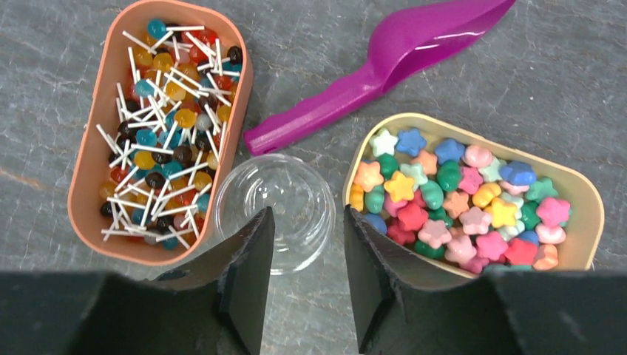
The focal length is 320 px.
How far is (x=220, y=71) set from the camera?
0.798 ft

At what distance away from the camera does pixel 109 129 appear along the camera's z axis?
0.244 m

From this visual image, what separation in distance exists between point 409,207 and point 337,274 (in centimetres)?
8.5

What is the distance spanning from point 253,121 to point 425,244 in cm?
17.1

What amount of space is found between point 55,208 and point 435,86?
341mm

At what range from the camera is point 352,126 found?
0.894 feet

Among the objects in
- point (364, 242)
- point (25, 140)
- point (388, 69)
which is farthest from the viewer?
point (25, 140)

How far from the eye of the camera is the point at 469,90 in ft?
0.900

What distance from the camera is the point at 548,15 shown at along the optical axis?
10.83 inches

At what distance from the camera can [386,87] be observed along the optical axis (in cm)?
24.4

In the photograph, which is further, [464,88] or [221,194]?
[464,88]

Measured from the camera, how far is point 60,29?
0.267 m

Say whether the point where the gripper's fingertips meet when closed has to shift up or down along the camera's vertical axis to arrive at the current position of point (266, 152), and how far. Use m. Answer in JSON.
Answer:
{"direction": "up", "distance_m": 0.037}

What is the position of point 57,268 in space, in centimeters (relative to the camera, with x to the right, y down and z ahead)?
(-21.6, 7.7, 26.9)

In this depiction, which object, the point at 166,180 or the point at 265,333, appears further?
the point at 265,333

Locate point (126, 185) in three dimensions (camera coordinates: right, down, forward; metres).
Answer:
(-0.146, 0.005, 0.250)

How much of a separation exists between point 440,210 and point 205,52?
222 mm

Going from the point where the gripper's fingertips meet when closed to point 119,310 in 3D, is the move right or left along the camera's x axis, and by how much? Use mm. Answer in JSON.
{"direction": "left", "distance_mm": 19}

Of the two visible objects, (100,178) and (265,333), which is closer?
(100,178)

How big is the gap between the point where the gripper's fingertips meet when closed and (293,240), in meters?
0.129

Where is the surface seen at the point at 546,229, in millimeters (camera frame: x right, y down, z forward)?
(187, 41, 253)

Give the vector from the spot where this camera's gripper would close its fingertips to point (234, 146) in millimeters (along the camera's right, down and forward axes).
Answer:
(-59, -42, 101)

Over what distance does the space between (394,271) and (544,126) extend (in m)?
0.278

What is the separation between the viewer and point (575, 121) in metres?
0.276

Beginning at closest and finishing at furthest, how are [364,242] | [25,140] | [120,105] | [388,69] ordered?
[364,242] < [388,69] < [120,105] < [25,140]

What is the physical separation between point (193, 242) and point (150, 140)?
3.31 inches

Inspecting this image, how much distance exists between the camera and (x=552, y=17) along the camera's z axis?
0.275 metres
